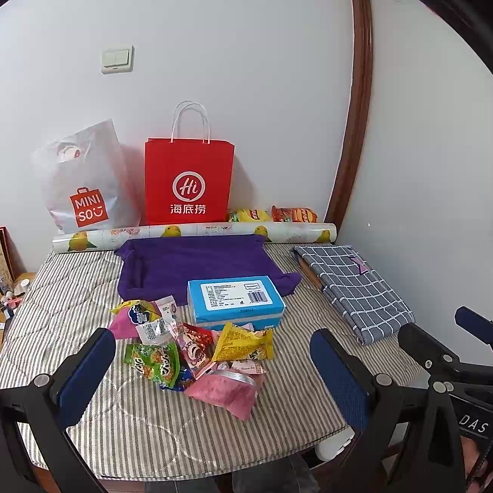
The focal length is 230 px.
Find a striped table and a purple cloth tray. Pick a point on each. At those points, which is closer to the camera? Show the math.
Striped table: pixel (73, 288), depth ≈ 44.4 cm
Purple cloth tray: pixel (195, 266), depth ≈ 54.8 cm
Depths: 44.4 < 54.8
Answer: striped table
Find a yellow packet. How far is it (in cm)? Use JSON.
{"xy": [244, 341], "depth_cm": 30.0}
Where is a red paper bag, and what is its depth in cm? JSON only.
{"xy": [189, 182], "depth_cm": 57.7}
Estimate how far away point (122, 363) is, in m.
0.318
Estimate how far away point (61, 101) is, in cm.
43.6
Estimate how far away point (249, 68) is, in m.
0.501
